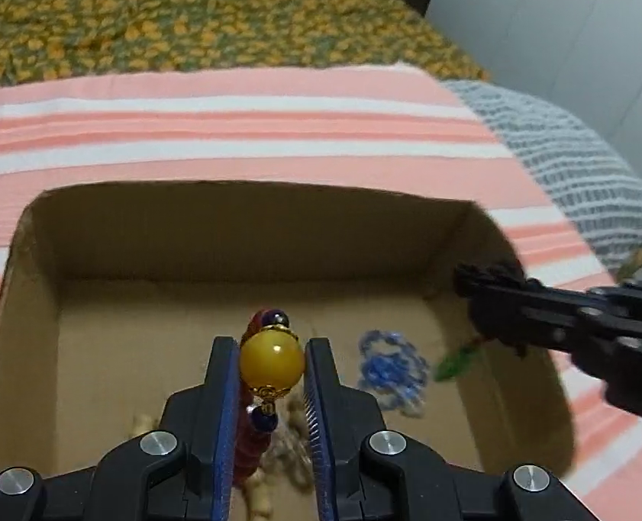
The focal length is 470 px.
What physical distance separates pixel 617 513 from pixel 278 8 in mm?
1612

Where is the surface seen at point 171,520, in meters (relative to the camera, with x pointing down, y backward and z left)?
(0.044, -0.067, 0.023)

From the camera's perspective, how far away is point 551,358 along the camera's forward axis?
263mm

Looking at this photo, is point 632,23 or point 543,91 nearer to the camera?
point 632,23

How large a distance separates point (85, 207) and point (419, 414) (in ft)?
0.82

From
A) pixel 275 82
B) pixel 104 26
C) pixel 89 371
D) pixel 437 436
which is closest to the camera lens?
pixel 89 371

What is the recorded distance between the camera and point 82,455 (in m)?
0.23

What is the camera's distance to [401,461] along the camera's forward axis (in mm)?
77

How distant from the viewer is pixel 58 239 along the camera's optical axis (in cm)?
24.6

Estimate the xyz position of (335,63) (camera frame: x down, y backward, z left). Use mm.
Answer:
(-544, -1232, -49)

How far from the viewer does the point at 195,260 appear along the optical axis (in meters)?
0.30

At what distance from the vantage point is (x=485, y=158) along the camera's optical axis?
556 millimetres

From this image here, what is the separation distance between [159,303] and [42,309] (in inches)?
3.25

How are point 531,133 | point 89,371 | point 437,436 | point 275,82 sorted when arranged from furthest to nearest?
point 531,133 → point 275,82 → point 437,436 → point 89,371

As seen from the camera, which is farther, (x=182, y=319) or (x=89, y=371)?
(x=182, y=319)

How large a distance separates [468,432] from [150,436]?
0.28 m

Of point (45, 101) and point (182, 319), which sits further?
point (45, 101)

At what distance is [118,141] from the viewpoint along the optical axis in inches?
15.51

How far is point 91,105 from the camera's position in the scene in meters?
0.42

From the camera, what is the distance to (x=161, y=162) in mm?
392

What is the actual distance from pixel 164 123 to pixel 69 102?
0.347 ft

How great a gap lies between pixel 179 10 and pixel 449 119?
1.05m

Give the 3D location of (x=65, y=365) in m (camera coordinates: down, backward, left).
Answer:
(0.067, -0.256, 0.156)
